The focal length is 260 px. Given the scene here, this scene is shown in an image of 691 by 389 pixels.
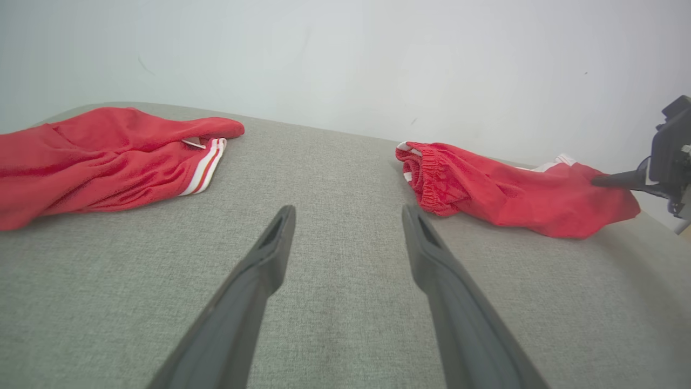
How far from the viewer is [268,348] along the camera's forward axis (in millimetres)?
163

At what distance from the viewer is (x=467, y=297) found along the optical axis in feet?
0.227

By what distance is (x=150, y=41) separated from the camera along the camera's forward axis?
49.1cm

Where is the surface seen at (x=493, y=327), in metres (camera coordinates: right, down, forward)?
(0.035, 0.029, 0.061)

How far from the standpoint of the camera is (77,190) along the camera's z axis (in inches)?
7.35

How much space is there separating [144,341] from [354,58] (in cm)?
57.0

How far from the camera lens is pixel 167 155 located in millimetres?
240

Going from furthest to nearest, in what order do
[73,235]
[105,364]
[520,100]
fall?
[520,100], [73,235], [105,364]

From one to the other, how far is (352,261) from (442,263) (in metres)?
0.144

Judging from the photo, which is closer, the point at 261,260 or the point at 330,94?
the point at 261,260

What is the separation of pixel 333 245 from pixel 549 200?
0.270 meters

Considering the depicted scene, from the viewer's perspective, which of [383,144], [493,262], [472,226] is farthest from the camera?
[383,144]

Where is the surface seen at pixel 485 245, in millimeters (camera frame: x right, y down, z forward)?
(145, 39, 268)

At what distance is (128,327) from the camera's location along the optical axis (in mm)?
154

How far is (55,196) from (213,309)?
8.21 inches

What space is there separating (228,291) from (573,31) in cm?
81.5

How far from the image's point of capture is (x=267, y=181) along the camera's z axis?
27.8 centimetres

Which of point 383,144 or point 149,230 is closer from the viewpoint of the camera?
point 149,230

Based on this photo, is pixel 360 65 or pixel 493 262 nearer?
pixel 493 262

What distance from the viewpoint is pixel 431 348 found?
18.2 centimetres

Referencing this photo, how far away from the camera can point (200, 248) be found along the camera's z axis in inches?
7.90

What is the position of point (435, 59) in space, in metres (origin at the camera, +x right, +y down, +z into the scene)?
(0.195, -0.317, 0.552)

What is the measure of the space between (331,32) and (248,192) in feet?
1.390
